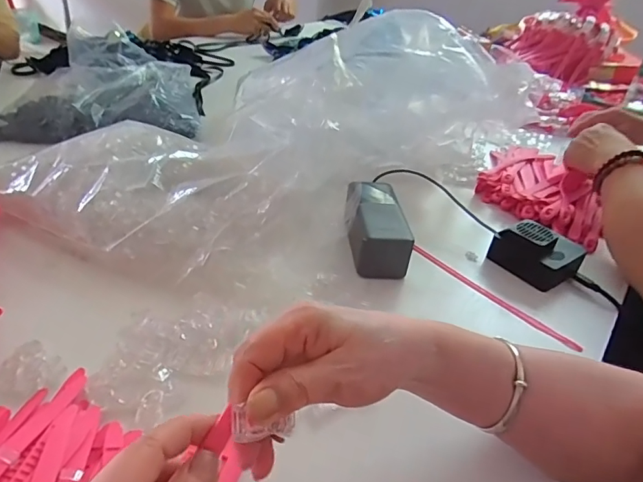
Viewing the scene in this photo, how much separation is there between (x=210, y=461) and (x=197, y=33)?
154.0 centimetres

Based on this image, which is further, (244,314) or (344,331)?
(244,314)

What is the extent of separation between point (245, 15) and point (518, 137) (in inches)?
38.99

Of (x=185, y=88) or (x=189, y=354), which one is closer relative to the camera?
(x=189, y=354)

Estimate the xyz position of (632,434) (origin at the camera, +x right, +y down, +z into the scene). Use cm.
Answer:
(19.3, 12.1, 29.3)

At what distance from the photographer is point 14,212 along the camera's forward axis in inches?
19.56

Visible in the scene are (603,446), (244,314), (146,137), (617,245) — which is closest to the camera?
(603,446)

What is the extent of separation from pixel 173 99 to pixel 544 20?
41.10 inches

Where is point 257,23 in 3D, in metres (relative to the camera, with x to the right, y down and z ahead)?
(-0.208, -0.694, 1.457)

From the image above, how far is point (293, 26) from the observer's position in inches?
60.72

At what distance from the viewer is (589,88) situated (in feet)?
4.002

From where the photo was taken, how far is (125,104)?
0.724 meters

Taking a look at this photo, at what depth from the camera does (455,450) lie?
0.331 m

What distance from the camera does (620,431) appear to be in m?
0.293

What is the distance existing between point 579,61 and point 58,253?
1309 mm

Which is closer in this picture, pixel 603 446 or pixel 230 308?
pixel 603 446

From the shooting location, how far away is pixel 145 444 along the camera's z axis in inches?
7.61

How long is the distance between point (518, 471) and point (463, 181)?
47.0 cm

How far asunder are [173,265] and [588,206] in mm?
580

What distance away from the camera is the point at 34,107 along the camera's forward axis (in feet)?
2.401

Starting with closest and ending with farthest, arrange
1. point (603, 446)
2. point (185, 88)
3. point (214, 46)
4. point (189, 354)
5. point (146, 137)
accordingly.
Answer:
point (603, 446)
point (189, 354)
point (146, 137)
point (185, 88)
point (214, 46)

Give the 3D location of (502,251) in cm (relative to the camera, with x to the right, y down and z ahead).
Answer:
(20.5, 1.2, 52.9)

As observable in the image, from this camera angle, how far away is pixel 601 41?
121.3 cm
